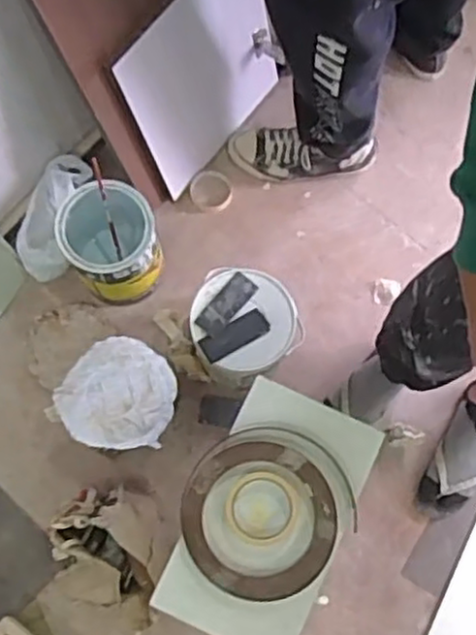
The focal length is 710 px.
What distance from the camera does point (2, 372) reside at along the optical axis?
1354 mm

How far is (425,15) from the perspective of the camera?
4.426 ft

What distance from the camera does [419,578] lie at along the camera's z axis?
1.257 metres

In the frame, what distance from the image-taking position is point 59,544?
3.724 feet

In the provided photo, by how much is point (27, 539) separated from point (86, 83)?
31.48 inches

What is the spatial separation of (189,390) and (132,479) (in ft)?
0.650

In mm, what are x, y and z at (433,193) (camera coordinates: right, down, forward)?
(400, -251, 1460)

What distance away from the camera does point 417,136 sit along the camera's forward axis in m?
1.499

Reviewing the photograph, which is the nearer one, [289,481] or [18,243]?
[289,481]

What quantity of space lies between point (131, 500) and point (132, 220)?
1.705 ft

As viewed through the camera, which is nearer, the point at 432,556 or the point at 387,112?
the point at 432,556

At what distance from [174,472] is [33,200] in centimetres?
57.4

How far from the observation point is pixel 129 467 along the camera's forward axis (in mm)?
1299

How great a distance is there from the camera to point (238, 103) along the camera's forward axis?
4.643ft

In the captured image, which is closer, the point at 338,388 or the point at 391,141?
the point at 338,388

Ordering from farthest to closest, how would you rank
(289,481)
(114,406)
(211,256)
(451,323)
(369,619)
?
(211,256)
(369,619)
(114,406)
(289,481)
(451,323)

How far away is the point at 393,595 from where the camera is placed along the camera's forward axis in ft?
4.094

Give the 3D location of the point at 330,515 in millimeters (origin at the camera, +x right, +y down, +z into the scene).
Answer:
(125, 268, 937)

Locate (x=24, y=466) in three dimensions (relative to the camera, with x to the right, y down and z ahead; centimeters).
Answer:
(-39.7, 27.8, 131.0)

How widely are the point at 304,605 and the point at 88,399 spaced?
1.430 feet

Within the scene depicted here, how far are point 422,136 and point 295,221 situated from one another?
332mm

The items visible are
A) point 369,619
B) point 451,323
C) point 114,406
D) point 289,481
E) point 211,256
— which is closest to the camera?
point 451,323

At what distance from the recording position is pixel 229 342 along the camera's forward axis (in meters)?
1.157
